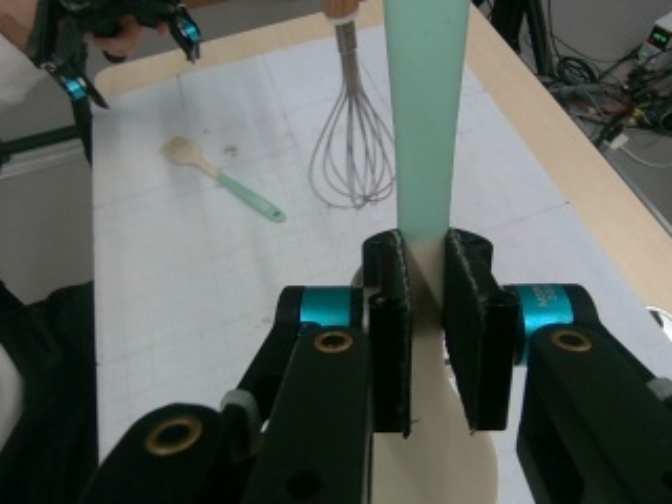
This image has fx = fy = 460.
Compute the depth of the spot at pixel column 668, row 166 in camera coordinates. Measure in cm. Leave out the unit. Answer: 123.9
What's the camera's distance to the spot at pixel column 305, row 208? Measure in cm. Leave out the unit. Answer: 51.3
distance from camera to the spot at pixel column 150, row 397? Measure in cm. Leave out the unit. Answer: 42.3
